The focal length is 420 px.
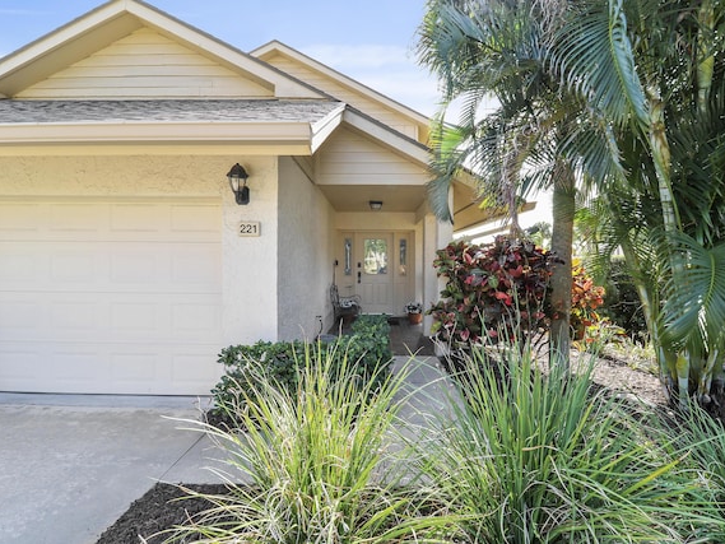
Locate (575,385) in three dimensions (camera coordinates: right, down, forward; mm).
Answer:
(1049, 559, 2072)

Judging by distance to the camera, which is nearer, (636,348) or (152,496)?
(152,496)

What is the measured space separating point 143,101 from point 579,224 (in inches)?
237

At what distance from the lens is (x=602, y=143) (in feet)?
12.7

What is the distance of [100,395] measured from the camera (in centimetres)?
524

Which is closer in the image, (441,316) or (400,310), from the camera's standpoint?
(441,316)

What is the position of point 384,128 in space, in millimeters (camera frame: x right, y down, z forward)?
(322, -2154, 6278)

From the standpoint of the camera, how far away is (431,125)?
6447 millimetres

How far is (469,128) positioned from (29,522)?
6.03m

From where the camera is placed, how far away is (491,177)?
17.4 feet

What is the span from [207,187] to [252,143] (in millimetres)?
1285

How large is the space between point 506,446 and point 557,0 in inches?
170

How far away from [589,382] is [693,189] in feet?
9.30

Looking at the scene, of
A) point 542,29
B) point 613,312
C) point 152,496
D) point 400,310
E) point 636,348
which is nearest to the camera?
point 152,496

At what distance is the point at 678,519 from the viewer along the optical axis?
176 centimetres

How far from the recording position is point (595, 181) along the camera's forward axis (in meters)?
3.90

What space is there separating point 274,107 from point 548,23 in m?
3.23

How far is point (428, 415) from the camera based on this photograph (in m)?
2.31

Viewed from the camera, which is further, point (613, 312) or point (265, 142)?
point (613, 312)

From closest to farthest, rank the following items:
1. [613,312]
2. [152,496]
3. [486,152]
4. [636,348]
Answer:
[152,496], [486,152], [636,348], [613,312]

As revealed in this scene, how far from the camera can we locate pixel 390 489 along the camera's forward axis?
2.05 metres

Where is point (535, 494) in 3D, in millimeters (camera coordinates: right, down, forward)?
(749, 965, 1818)

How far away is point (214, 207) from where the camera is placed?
5.16m
